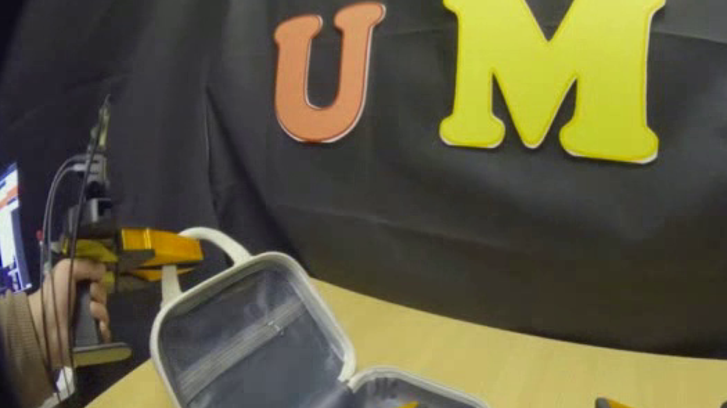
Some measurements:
In three-dimensional space, how far apart are point (690, 173) and the wooden table at (621, 386)? Measure in millimeters. A rough figure will do. Don't use digits.

four hundred two millimetres

Which would the camera see as farther away: point (697, 65) or point (489, 383)?

point (489, 383)

Tell me if point (690, 173) is beyond 300 millimetres from the camera. (Y/N)

Y

Depth of the wooden table at (621, 386) from the viewer? Measure in millimeters. A rough figure will do. Don't use digits.

five hundred seventy-four millimetres

How far apart are point (489, 383) and point (697, 65) in real space, point to point? Measure in millimeters. A rough figure will do. Don't use digits.

six hundred forty-seven millimetres

Check which of point (259, 40) and point (456, 129) is farther from the camera.

point (259, 40)

Compute the norm of the vector from point (456, 129) to point (259, 40). Measure in millimeters. A rough figure will do. Don't use digits.

five hundred ten millimetres

From this vantage point, how far off is point (470, 217)? Measure in millimeters. A rough figure will do. Don't use digits.

seven hundred sixty-two millimetres

